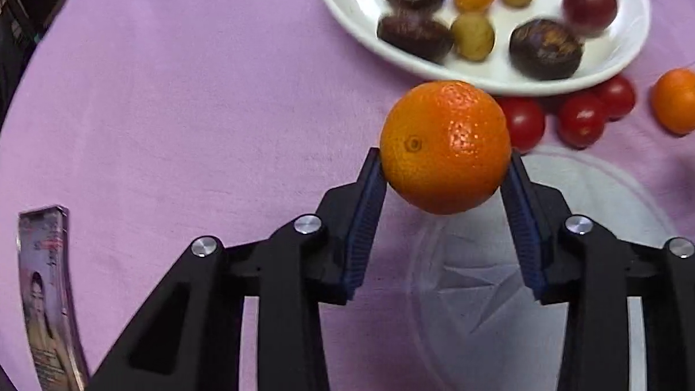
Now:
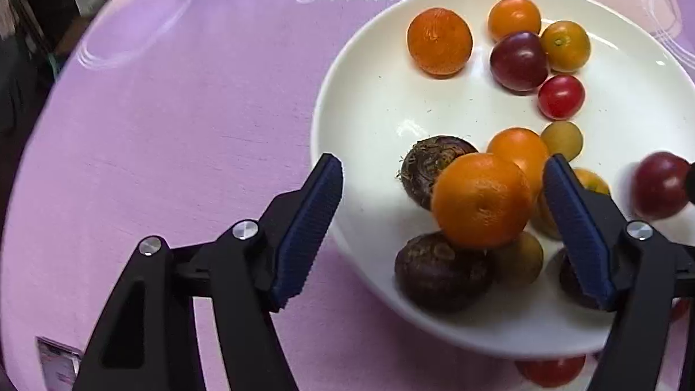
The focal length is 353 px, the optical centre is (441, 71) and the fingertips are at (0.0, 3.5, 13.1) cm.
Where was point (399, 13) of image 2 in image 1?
out of view
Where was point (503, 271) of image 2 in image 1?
[461, 39]
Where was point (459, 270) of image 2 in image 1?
[425, 28]
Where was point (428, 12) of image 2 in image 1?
out of view
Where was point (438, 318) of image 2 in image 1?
[412, 59]
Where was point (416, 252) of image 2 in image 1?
[395, 15]
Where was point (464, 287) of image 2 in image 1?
[430, 40]
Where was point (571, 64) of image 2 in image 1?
out of view
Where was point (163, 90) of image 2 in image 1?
out of view
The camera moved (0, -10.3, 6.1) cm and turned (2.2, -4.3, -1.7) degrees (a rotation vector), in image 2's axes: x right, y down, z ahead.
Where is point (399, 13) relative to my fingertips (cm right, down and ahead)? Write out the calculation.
Match in image 1: out of view, so can't triangulate
Depth ≈ 24.4 cm
Right of the camera = (x − centre x) × depth ÷ focal length = (399 − 441) × 24.4 ÷ 353 = -2.9 cm
Down from the camera = (y − centre y) × depth ÷ focal length = (13 − 71) × 24.4 ÷ 353 = -4.0 cm
From the fingertips = (right, down, depth) − fingertips = (-2.9, -4.0, 24.4) − (0.0, 3.5, 13.1) = (-2.9, -7.5, 11.3) cm
Would the fingertips close on that exact spot? no
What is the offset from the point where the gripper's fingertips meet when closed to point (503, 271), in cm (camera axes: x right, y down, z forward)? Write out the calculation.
Match in image 1: (461, 39)
Lens distortion: too large to triangulate
Depth ≈ 14.2 cm
Right of the camera ≈ 2.8 cm
Down from the camera ≈ 9.2 cm
From the fingertips = (right, down, depth) − fingertips = (2.8, 9.2, 14.2) − (0.0, 3.5, 13.1) = (2.8, 5.7, 1.1) cm
Would the fingertips close on that exact spot? no
